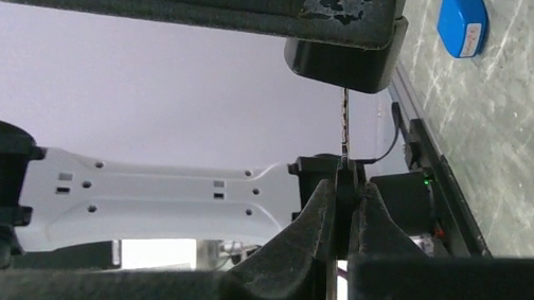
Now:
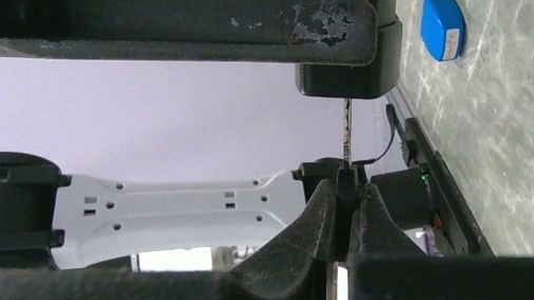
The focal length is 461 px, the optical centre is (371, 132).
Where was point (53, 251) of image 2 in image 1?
[17, 230]
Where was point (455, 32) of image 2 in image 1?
[476, 27]
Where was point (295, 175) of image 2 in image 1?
[291, 169]
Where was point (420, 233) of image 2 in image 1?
[417, 241]
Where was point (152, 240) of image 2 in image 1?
[130, 226]
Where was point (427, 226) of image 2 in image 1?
[426, 234]
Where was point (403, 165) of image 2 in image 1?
[404, 168]
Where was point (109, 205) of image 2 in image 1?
[86, 184]
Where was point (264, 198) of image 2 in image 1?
[256, 191]
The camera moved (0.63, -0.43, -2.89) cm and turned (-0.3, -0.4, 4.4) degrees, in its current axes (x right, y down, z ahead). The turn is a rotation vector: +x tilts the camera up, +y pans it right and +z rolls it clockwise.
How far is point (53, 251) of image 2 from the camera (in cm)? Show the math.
Same point in image 1: (17, 230)
Lens distortion: too large to triangulate
Estimated depth ~ 33.5 cm
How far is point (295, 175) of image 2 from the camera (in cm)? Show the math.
Same point in image 1: (291, 169)
Lens distortion: small
Without the rotation = (291, 169) rotated by (0.3, 0.4, -4.4) degrees = (297, 172)
Shift in y = 172 - 175 = -3 px, too small to triangulate
Estimated depth ~ 43.4 cm
